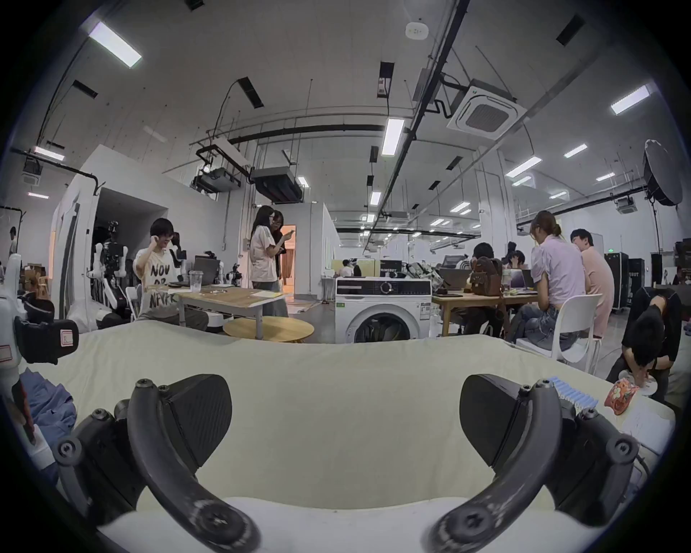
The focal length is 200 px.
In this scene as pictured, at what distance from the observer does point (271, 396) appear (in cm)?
42.4

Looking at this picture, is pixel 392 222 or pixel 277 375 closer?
pixel 277 375

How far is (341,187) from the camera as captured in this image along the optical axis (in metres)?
8.069

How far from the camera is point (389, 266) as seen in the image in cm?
747.4

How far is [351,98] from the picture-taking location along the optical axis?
3.543 m

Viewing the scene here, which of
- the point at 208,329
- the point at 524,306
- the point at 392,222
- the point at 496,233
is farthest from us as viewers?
the point at 392,222

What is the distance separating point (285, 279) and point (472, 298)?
19.526 feet

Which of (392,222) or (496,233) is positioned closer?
(496,233)

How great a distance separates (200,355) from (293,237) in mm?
5840

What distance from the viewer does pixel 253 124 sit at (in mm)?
3839

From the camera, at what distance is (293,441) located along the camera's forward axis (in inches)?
10.95

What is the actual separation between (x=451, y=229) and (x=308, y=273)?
19.737 ft

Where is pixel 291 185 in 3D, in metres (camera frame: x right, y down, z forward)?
(-1.460, -2.472, 5.115)

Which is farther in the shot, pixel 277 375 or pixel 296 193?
pixel 296 193

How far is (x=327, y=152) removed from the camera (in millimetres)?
6283

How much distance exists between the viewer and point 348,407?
15.72 inches

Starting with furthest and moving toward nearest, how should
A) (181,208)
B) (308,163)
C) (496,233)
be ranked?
(308,163), (496,233), (181,208)

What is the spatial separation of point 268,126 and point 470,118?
16.528 feet

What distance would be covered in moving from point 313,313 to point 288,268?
2.564 m

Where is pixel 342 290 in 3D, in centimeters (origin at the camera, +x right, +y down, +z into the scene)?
(-1.6, 8.1, 118.0)

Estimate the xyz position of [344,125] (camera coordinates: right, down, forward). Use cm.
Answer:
(-1.3, -281.9, 314.0)

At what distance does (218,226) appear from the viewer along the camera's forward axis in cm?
525.5

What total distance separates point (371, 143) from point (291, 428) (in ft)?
23.889
